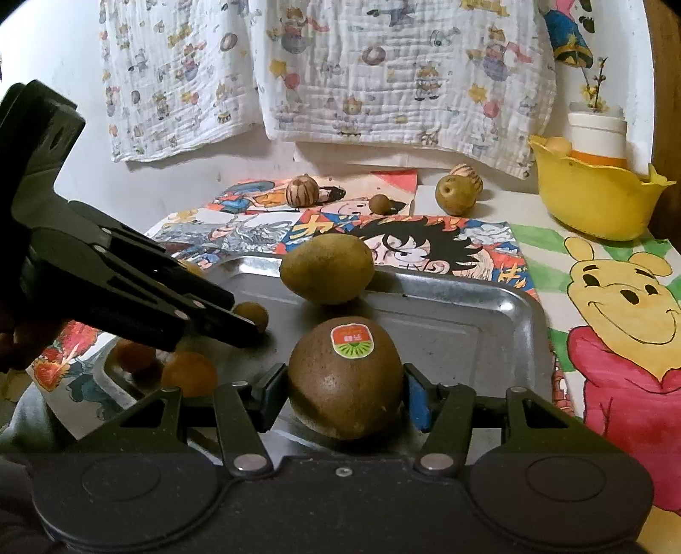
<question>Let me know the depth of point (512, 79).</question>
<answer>12.9 inches</answer>
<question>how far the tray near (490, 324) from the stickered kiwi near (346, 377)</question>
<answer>5.5 inches</answer>
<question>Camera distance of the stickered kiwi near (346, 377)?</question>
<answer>4.5 inches</answer>
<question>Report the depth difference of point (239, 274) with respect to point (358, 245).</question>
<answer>3.2 inches</answer>
